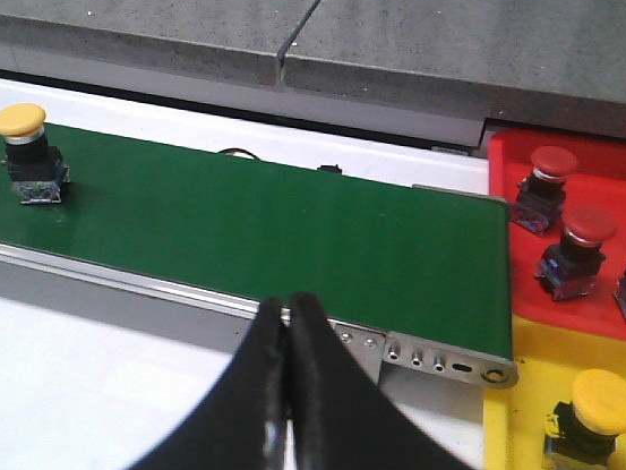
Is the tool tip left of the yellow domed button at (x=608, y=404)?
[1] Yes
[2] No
1
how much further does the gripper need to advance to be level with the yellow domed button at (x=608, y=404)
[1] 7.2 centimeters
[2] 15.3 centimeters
2
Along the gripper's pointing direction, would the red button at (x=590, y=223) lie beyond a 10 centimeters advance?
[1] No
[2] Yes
2
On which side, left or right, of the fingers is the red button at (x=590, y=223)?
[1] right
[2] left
1
